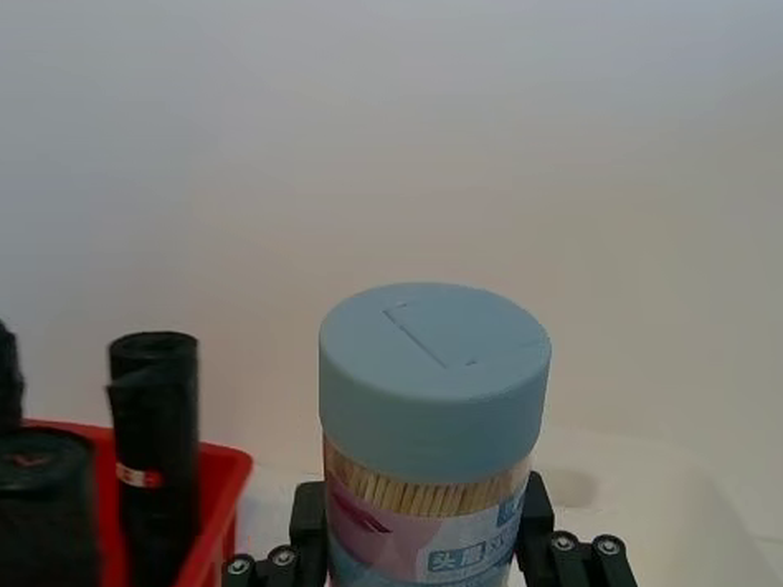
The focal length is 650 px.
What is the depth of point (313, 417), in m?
0.530
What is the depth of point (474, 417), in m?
0.109
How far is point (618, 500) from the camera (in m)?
0.426
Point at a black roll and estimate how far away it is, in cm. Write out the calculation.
Position in the image: (151, 364)
Edges: (118, 465), (198, 464)
Apparent span = √((198 - 118)² + (465 - 464)²) = 80 px
True span ≈ 4.2 cm
Distance from the camera = focal length · true span / apparent span = 650 · 4.2 / 80 = 34.1 cm
